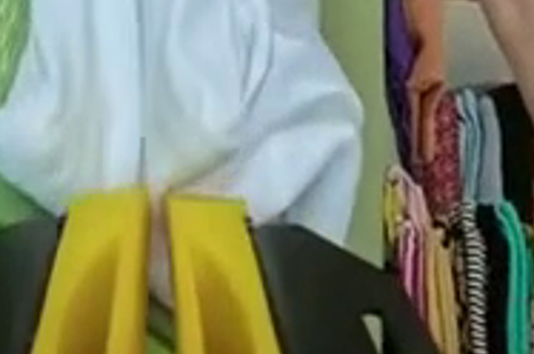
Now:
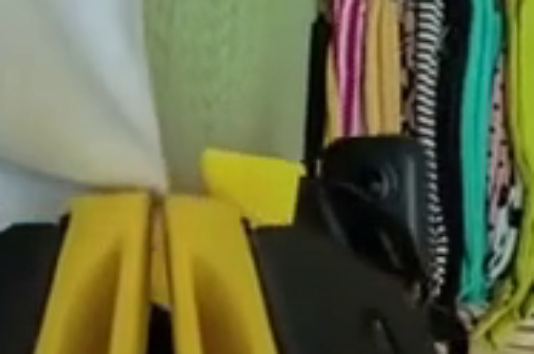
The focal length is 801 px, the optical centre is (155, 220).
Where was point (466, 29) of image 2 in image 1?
[505, 265]
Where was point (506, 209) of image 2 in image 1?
out of view
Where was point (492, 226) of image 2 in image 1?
out of view
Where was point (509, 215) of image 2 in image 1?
out of view
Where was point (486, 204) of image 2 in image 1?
out of view
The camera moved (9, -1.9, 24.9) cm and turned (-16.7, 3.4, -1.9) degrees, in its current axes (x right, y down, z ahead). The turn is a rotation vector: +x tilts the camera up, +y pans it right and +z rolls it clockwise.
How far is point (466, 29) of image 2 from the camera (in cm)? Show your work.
Same point in image 1: (505, 265)
Lens distortion: too large to triangulate
Estimated depth ~ 94.5 cm
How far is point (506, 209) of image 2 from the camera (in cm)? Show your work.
Same point in image 1: out of view, so can't triangulate
Estimated depth ~ 91.4 cm
